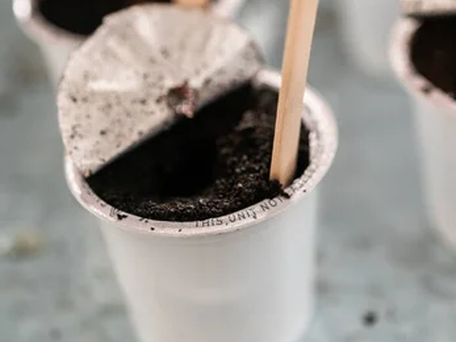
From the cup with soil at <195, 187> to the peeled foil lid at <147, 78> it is 2 cm.
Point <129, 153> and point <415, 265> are 7 cm apart.
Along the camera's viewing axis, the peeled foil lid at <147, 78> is 29 cm out.
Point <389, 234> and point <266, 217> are 7 cm apart.
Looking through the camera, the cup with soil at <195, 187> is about 29 cm away.
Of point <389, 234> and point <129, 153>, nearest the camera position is point <129, 153>.
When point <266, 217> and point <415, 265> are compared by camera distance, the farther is point <415, 265>.
